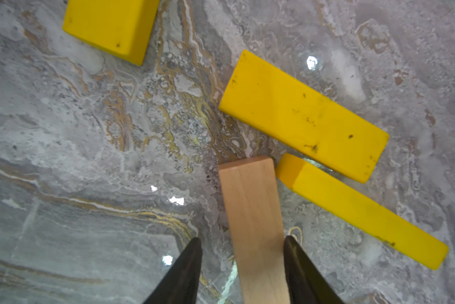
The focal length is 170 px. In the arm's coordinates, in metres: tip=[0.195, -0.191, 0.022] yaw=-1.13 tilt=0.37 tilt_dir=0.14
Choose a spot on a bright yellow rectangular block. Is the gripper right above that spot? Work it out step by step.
Bright yellow rectangular block: at (304, 178)
Going straight down, the gripper lands at: (243, 244)
Offset right in the image ≈ 0.026 m
Offset up in the image ≈ 0.039 m
Image right, in the arm's axes = (cos(yaw), sin(yaw)) = (cos(-1.13), sin(-1.13)) = (0.427, -0.904)
Image up, in the arm's axes = (-sin(yaw), cos(yaw)) = (0.904, 0.427)
Move = offset right × image right + offset up × image up = 0.026 × (0.427, -0.904) + 0.039 × (0.904, 0.427) = (0.046, -0.007) m
Target = tip + move = (0.195, -0.191) + (0.046, -0.007) = (0.241, -0.198) m
Length of the move = √(0.046² + (-0.007)²) = 0.047 m
Lined up (within 0.02 m)? 0.047 ≥ 0.02, so no
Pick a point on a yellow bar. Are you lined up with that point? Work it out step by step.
Yellow bar: at (266, 99)
Going straight down, the gripper lands at: (243, 244)
Offset right in the image ≈ 0.012 m
Offset up in the image ≈ 0.073 m
Image right, in the arm's axes = (cos(yaw), sin(yaw)) = (cos(-1.13), sin(-1.13)) = (0.427, -0.904)
Image up, in the arm's axes = (-sin(yaw), cos(yaw)) = (0.904, 0.427)
Move = offset right × image right + offset up × image up = 0.012 × (0.427, -0.904) + 0.073 × (0.904, 0.427) = (0.071, 0.020) m
Target = tip + move = (0.195, -0.191) + (0.071, 0.020) = (0.266, -0.171) m
Length of the move = √(0.071² + 0.020²) = 0.074 m
Lined up (within 0.02 m)? 0.074 ≥ 0.02, so no
